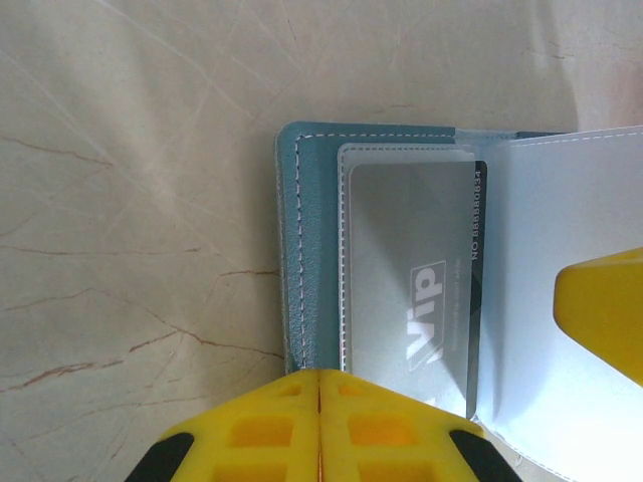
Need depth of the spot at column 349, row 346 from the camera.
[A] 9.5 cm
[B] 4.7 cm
[A]

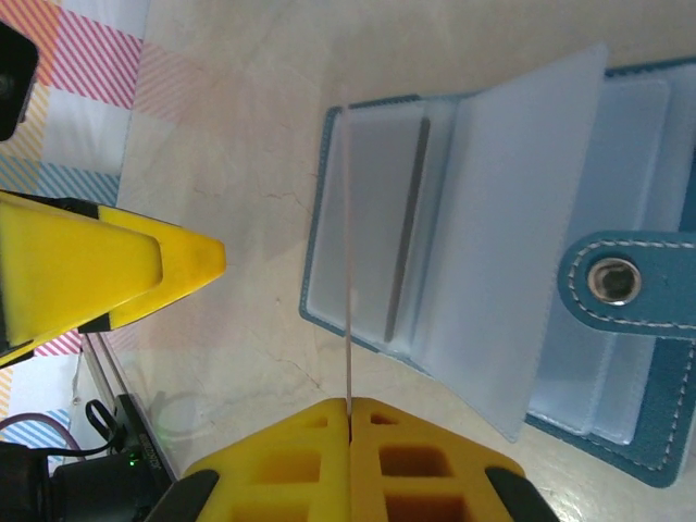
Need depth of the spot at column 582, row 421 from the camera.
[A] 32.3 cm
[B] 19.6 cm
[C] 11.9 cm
[C]

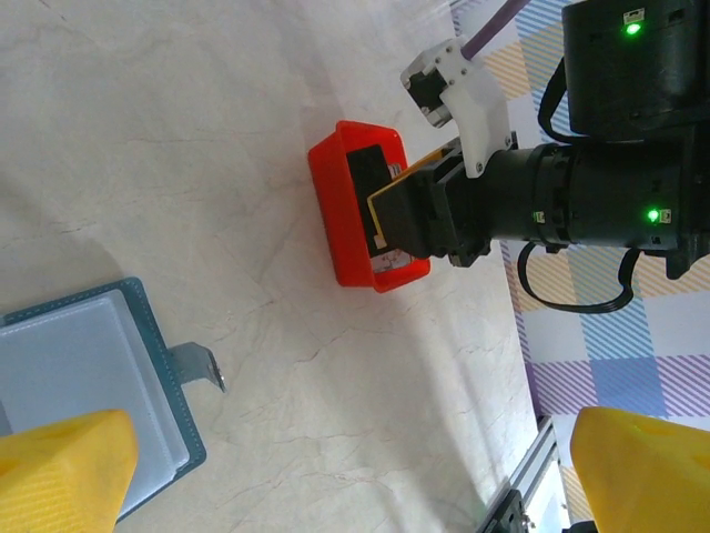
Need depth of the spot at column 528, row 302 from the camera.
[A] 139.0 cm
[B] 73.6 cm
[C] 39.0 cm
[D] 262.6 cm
[B]

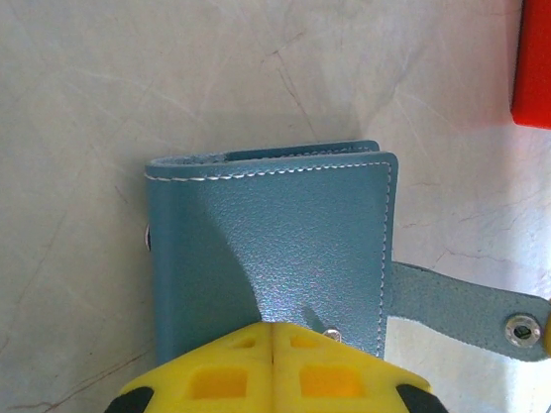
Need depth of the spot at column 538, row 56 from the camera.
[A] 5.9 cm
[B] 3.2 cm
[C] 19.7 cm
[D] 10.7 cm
[C]

